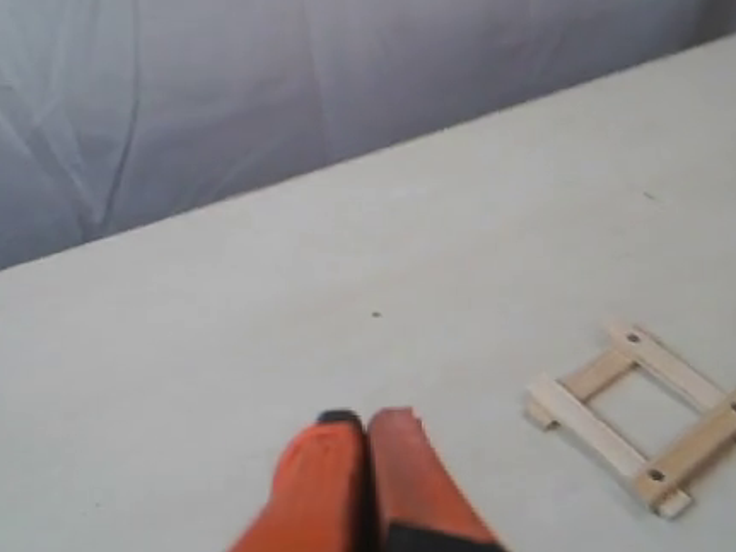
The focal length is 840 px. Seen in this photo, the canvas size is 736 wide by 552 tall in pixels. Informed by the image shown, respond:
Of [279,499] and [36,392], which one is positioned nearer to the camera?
[279,499]

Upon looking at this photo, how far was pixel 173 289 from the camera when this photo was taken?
647 mm

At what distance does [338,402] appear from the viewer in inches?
21.55

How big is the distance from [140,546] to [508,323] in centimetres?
28.0

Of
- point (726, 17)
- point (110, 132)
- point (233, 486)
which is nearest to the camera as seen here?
point (233, 486)

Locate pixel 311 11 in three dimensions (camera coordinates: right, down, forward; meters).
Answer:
(-0.054, -0.255, 0.801)

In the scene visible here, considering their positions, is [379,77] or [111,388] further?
[379,77]

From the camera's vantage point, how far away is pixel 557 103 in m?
0.84

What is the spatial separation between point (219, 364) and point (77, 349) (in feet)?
0.35

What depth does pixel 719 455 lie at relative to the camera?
1.633 feet

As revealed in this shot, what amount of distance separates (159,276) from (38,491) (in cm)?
20.3

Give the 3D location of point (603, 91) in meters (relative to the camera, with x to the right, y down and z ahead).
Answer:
(0.239, -0.187, 0.852)

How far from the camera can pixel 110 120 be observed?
0.79 meters

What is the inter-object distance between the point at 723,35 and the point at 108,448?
912 mm

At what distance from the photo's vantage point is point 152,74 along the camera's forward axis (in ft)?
2.54

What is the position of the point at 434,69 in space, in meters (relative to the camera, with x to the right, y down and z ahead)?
(0.072, -0.223, 0.900)

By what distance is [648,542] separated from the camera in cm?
45.8

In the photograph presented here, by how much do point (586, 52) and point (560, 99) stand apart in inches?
6.57

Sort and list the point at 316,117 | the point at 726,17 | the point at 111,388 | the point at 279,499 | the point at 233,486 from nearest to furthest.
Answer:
1. the point at 279,499
2. the point at 233,486
3. the point at 111,388
4. the point at 316,117
5. the point at 726,17

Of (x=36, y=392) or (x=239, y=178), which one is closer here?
(x=36, y=392)

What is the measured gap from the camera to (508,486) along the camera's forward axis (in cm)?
49.0

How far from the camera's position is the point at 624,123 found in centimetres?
79.9

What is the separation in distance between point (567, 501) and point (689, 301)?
0.20 metres
